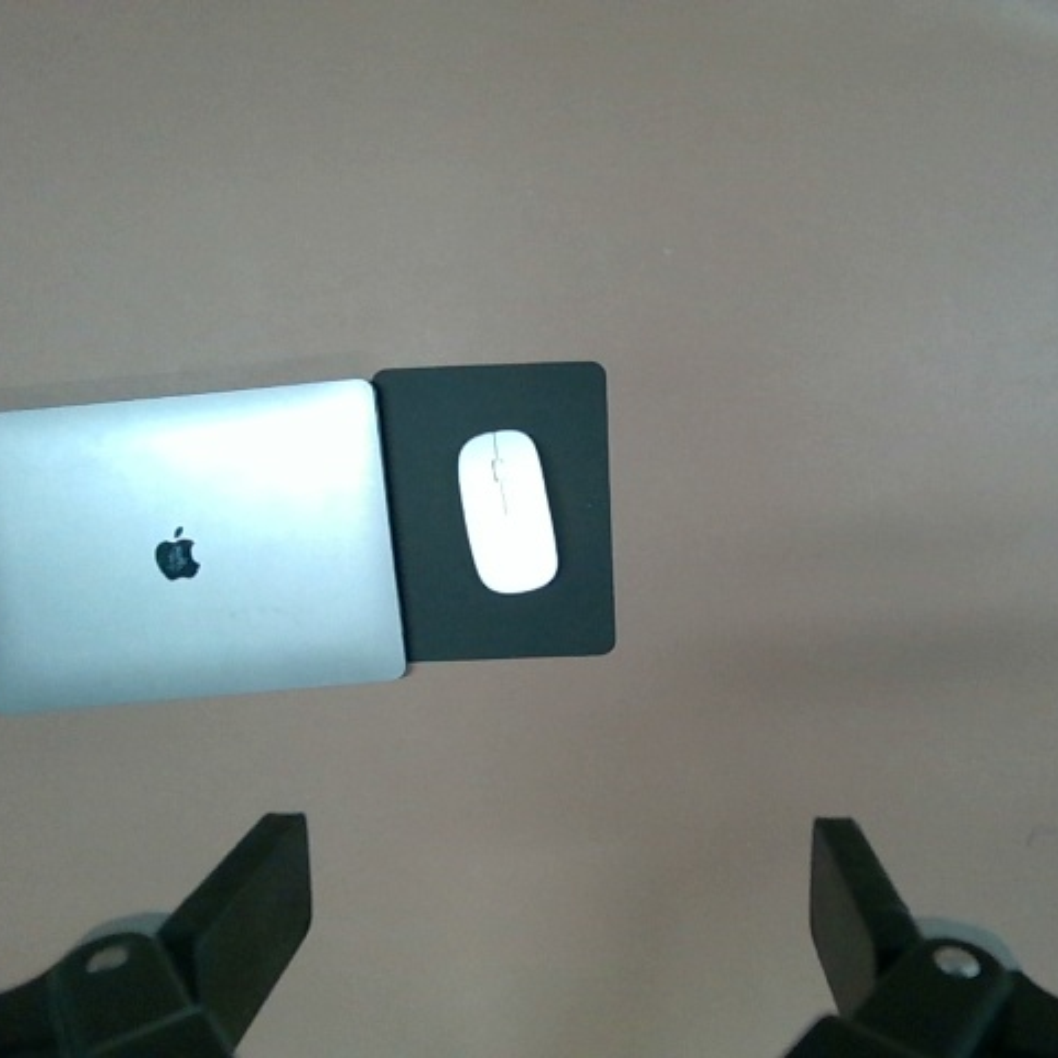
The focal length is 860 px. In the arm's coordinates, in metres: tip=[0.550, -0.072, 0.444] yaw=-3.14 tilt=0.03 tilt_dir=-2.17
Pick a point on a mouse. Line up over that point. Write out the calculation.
Mouse: pixel (501, 468)
Going straight down, the gripper lands at: (587, 588)
Offset right in the picture ≈ -0.058 m
Offset up in the picture ≈ 0.086 m
Picture right, in the arm's axes = (cos(yaw), sin(yaw)) = (cos(-3.14), sin(-3.14)) = (-1.000, -0.002)
Picture up, in the arm's axes = (-sin(yaw), cos(yaw)) = (0.002, -1.000)
Move = offset right × picture right + offset up × picture up = -0.058 × (-1.000, -0.002) + 0.086 × (0.002, -1.000) = (0.058, -0.086) m
New position = tip + move = (0.550, -0.072) + (0.058, -0.086) = (0.608, -0.158) m
Length of the move = √(0.058² + (-0.086)²) = 0.104 m
Lined up already (within 0.02 m)? 0.104 ≥ 0.02, so no
